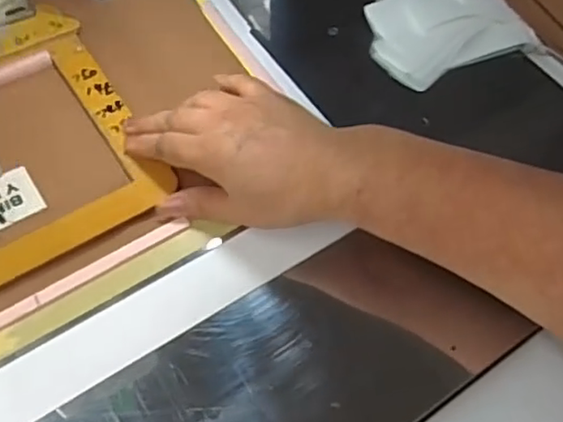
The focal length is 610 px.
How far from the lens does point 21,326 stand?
0.387m

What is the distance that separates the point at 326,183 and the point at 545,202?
0.121 meters

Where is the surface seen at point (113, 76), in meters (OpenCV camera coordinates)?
(-0.126, -0.102, 0.482)

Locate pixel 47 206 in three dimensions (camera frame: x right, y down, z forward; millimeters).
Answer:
(-153, -3, 426)

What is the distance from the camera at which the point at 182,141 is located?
391mm

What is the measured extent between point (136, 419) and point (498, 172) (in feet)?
0.807

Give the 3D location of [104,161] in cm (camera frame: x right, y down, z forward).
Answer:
(-12.1, -3.4, 44.0)

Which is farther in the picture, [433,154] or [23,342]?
[23,342]

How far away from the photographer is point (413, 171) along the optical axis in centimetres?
33.4

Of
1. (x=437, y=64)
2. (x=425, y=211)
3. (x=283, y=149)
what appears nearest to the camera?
(x=425, y=211)

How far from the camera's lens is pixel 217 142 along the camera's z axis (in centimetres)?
37.9

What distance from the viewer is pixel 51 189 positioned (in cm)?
43.2

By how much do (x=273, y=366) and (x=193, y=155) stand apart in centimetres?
13.8

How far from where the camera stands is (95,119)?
1.506 ft

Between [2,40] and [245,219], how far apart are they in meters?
0.252

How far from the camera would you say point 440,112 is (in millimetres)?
555

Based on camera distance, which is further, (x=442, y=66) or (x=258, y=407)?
(x=442, y=66)

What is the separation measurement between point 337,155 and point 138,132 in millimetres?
152

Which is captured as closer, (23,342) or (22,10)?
(23,342)

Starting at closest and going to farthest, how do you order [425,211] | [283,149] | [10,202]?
[425,211], [283,149], [10,202]

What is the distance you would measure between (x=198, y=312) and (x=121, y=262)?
0.206ft

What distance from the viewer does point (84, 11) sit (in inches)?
20.30

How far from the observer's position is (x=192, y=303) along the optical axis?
0.388 metres
